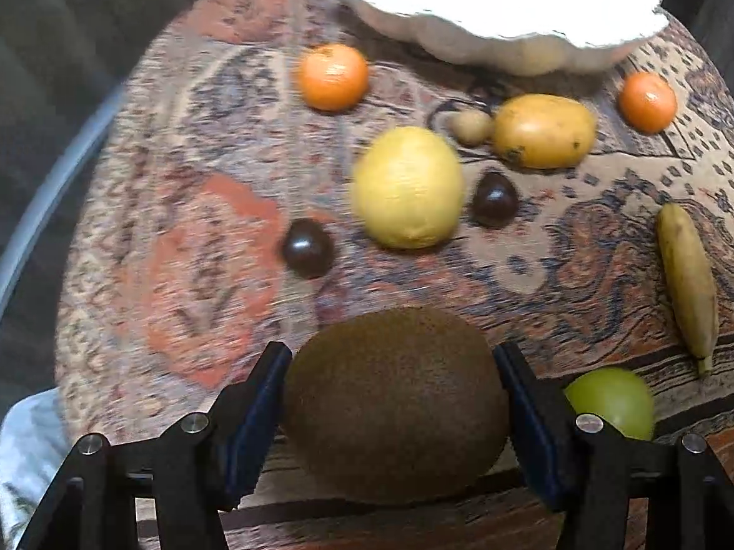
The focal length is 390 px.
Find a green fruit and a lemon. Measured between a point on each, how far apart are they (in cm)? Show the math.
Green fruit: pixel (614, 401), depth: about 12.7 cm
Lemon: pixel (406, 188), depth: about 16.4 cm
Offset across the image: about 12.0 cm
Depth offset = 16.4 - 12.7 = 3.7 cm
Straight-line distance = sqrt(offset across the image^2 + depth offset^2) = sqrt(12.0^2 + 3.7^2) = 12.6 cm
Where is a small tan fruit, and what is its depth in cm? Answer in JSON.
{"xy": [472, 127], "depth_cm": 21.7}
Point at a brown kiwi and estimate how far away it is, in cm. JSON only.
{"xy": [396, 404], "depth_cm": 8.3}
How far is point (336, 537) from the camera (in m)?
0.142
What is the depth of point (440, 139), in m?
0.181
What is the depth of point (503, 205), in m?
0.193
